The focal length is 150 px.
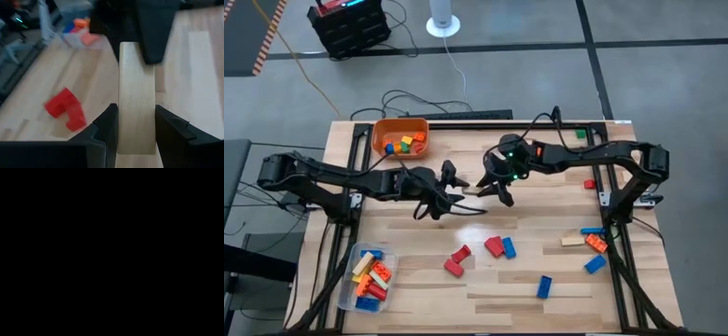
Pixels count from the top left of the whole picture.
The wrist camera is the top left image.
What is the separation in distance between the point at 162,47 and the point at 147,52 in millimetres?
11

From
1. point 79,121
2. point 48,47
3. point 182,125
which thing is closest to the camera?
point 182,125

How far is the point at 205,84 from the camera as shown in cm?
27.1

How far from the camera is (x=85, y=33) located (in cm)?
42.3

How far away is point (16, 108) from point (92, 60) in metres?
0.225

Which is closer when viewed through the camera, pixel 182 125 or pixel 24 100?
pixel 182 125

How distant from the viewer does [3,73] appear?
7.392ft

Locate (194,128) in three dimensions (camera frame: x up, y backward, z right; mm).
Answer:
(-20, -67, 38)

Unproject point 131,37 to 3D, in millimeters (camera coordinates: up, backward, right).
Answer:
(45, -149, 20)

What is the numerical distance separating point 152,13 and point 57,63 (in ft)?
1.355

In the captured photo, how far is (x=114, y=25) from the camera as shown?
6.00 inches

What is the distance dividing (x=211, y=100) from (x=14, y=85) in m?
0.494

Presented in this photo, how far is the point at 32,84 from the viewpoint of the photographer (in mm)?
432

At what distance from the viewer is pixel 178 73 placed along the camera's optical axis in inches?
12.07

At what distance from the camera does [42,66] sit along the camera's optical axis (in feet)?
1.546

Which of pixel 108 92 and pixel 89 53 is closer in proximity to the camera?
pixel 108 92

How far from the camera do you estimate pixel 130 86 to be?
100 millimetres

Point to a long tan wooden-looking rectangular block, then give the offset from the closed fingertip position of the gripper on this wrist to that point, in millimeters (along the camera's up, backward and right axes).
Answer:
(136,98), offset (10, 10, -2)
